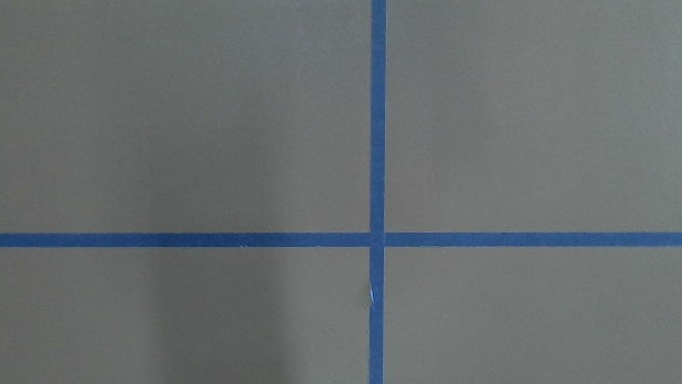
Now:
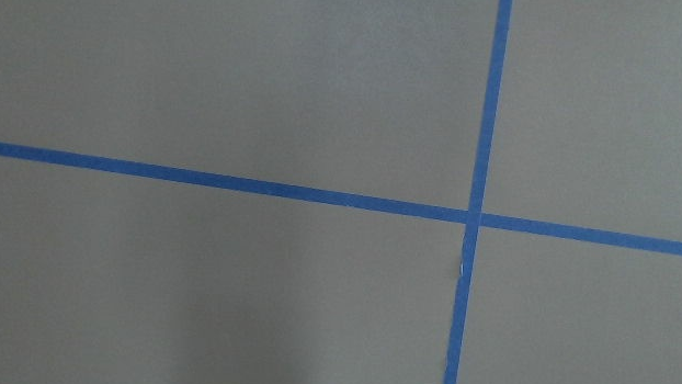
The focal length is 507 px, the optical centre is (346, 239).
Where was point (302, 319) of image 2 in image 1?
[211, 372]
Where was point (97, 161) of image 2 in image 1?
out of view
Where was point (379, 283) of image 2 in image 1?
[287, 323]
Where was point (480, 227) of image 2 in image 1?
[385, 248]
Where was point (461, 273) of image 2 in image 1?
[371, 300]
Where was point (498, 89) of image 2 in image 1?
[383, 97]
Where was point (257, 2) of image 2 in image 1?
[109, 42]
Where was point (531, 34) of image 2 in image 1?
[411, 31]
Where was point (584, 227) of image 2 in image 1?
[497, 232]
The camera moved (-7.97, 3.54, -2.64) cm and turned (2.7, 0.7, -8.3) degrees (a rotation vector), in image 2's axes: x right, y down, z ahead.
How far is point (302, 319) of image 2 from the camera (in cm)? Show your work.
Same point in image 1: (211, 372)
Lens distortion: small
Without the rotation = (211, 372) rotated by (-2.7, -0.7, 8.3) degrees = (183, 377)
Shift in x = 183 - 302 = -119 px
Pixels from centre = 183 - 346 = -163 px
Depth = (focal length * move right - pixels from centre * move ahead) / shift = (507 * (-7.97) - (-163) * (-2.64)) / (-119) = (-4040.79 - 430.32) / (-119) = -4471.11 / (-119) = 37.6 cm
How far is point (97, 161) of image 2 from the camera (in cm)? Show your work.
Same point in image 1: out of view, so can't triangulate
Depth ≈ 37.5 cm
